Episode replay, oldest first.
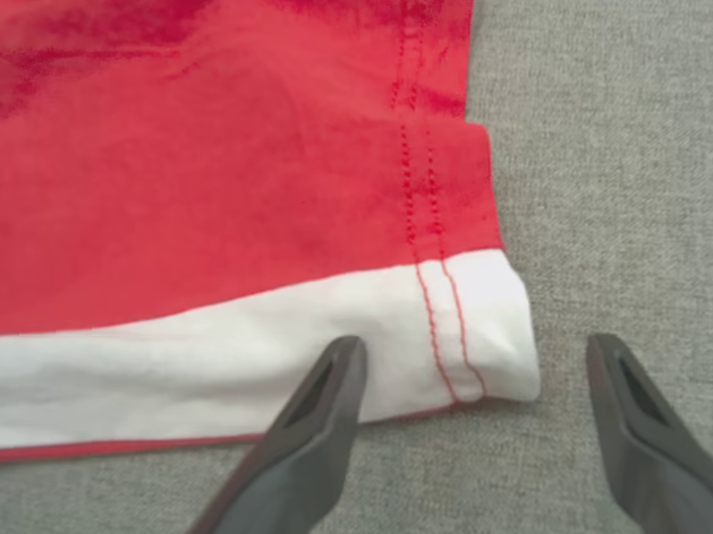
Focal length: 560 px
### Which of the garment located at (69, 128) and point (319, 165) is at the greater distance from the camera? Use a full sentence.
From the camera's viewpoint, the farther of the garment located at (69, 128) and point (319, 165) is the garment located at (69, 128).

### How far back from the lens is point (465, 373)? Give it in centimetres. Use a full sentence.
The range from the camera to point (465, 373) is 9.3 cm.

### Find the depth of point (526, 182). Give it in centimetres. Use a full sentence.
Looking through the camera, point (526, 182) is about 12.5 cm away.

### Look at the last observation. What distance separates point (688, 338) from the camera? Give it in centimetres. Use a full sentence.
The camera is separated from point (688, 338) by 10.0 cm.

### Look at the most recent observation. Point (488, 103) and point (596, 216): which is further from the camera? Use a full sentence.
Depth comparison of point (488, 103) and point (596, 216): the farther is point (488, 103).

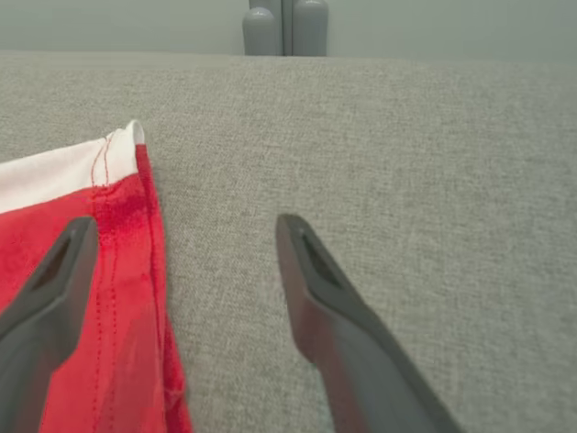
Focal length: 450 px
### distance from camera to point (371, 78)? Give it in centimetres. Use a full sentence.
The estimated depth of point (371, 78) from the camera is 23.0 cm.

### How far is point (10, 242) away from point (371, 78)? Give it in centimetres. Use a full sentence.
A straight line from point (10, 242) to point (371, 78) would be 17.8 cm long.

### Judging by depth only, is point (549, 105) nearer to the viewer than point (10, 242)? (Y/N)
N

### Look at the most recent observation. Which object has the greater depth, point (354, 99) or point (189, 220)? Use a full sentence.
Comparing how far point (354, 99) and point (189, 220) are from the camera, the farther is point (354, 99).

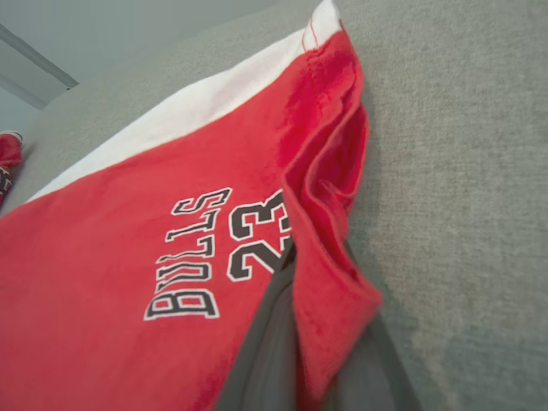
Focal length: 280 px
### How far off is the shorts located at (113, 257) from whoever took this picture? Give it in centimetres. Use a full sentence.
The camera's distance to the shorts located at (113, 257) comes out to 13.4 cm.

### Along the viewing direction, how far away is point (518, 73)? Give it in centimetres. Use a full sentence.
The depth of point (518, 73) is 9.0 cm.

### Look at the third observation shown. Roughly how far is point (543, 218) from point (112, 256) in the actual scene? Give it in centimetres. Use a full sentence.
The distance separating point (543, 218) and point (112, 256) is roughly 16.2 cm.

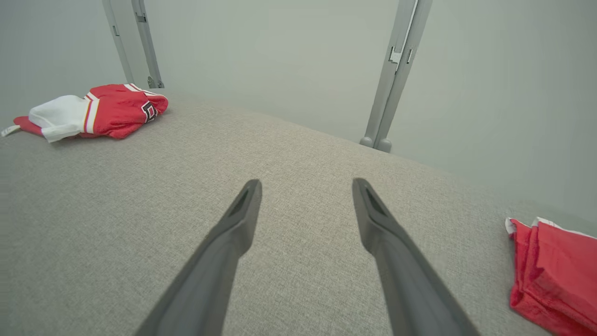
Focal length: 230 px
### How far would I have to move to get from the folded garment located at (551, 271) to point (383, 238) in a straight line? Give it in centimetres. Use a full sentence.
The folded garment located at (551, 271) and point (383, 238) are 23.1 cm apart.

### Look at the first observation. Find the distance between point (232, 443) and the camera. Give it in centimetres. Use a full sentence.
The camera sees point (232, 443) at a depth of 12.1 cm.

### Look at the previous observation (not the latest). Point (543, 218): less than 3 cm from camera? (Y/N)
N

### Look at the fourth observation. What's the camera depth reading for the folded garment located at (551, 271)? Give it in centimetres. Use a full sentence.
The image puts the folded garment located at (551, 271) at a depth of 18.7 cm.

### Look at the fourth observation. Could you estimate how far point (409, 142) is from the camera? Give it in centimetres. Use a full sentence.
Point (409, 142) appears at a camera distance of 68.9 cm.

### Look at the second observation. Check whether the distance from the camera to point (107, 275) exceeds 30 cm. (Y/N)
N

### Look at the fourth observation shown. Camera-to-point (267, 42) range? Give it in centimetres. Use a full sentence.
The distance from the camera to point (267, 42) is 72.0 cm.

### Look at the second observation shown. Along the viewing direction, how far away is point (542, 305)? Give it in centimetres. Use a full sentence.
Point (542, 305) is at a depth of 14.8 cm.

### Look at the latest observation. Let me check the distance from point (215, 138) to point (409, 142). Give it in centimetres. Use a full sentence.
Point (215, 138) and point (409, 142) sit about 56.4 cm from each other.

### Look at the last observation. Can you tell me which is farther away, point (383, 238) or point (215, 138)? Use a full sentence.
Given point (383, 238) and point (215, 138), the farther one from the lens is point (215, 138).

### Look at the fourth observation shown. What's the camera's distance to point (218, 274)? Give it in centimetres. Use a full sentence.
Point (218, 274) has a depth from the camera of 6.6 cm.

